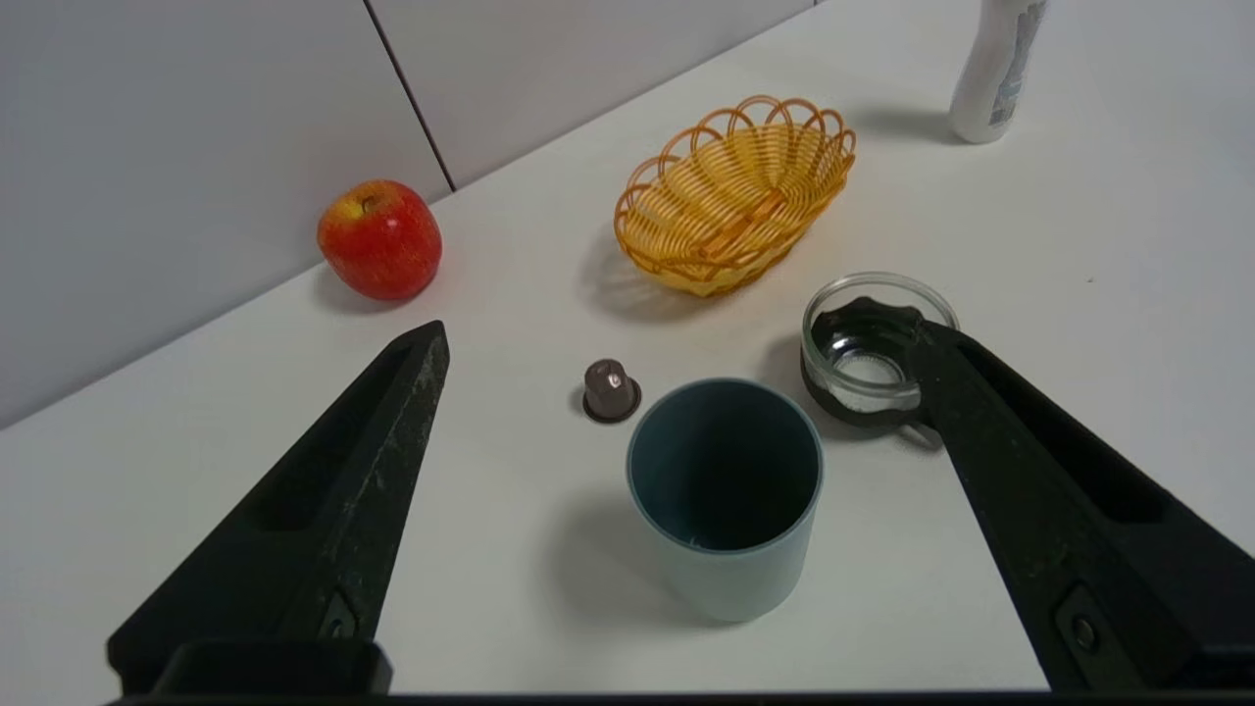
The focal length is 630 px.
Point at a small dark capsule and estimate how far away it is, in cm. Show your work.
Location: (611, 388)
Endpoints: (609, 424), (615, 360)
Size in the image = sqrt((615 - 609)^2 + (424 - 360)^2) = 64 px
Actual size ≈ 3.9 cm
Depth = focal length * actual size / size in the image = 630 * 3.9 / 64 = 38.4 cm
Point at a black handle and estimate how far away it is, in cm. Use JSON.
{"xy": [874, 348], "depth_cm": 35.9}
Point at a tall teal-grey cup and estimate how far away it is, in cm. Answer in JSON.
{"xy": [723, 497], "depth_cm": 31.3}
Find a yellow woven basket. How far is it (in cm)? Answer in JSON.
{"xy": [733, 192], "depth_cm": 44.9}
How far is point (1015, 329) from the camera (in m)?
0.361
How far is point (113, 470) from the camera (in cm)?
41.1
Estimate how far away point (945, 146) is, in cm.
46.8
